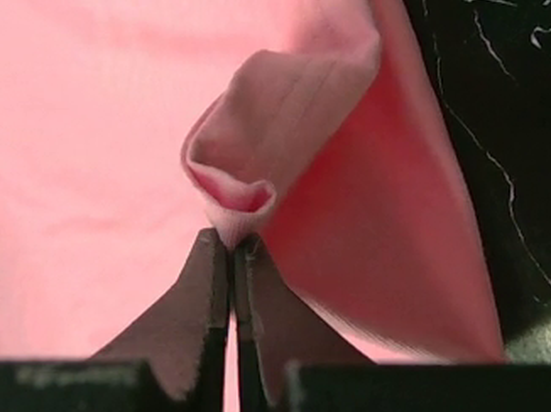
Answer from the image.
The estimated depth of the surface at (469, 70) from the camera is 231 mm.
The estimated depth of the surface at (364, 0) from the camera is 226 mm.
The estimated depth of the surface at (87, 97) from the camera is 354 mm.
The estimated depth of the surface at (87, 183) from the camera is 376 mm.
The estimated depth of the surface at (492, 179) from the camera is 236 mm.
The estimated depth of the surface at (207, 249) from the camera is 132 mm.
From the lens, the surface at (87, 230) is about 389 mm away.
